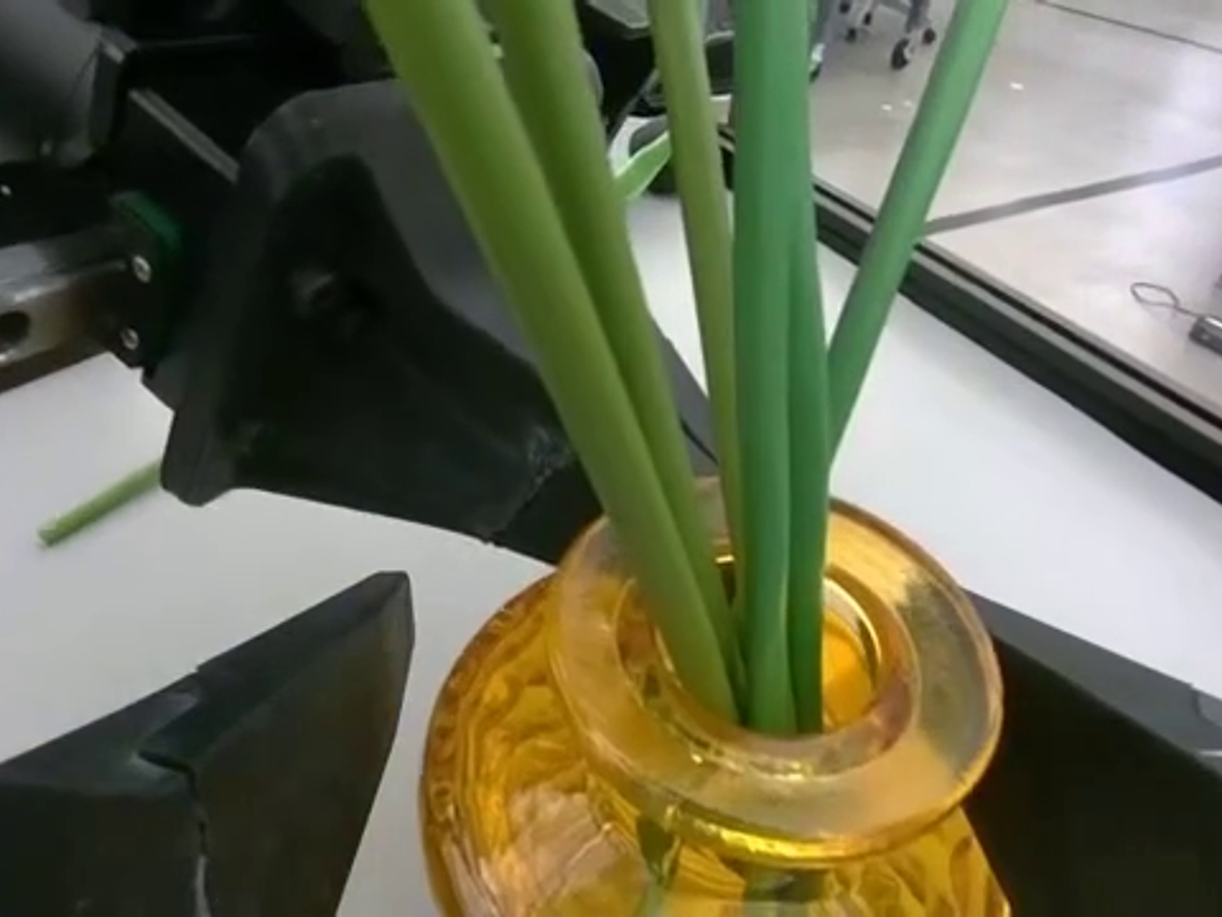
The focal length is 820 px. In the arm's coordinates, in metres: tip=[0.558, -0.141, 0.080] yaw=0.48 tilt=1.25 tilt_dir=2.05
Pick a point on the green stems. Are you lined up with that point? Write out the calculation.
Green stems: at (752, 383)
Where the gripper would land if lowered straight down: (646, 881)
Error right in the image ≈ 0.004 m
Error up in the image ≈ -0.014 m (as if seen from straight overhead; perspective puts the point's pixel above the landing spot)
Image right, in the arm's axes = (cos(yaw), sin(yaw)) = (cos(0.48), sin(0.48)) = (0.887, 0.462)
Image up, in the arm's axes = (-sin(yaw), cos(yaw)) = (-0.462, 0.887)
Move = error right · image right + error up · image up = 0.004 · (0.887, 0.462) + (-0.014) · (-0.462, 0.887) = (0.010, -0.011) m
New position = tip + move = (0.558, -0.141) + (0.010, -0.011) = (0.568, -0.152) m
Distance to move = √(0.010² + (-0.011)²) = 0.015 m
Lined up (within 0.02 m)? 0.015 < 0.02, so yes
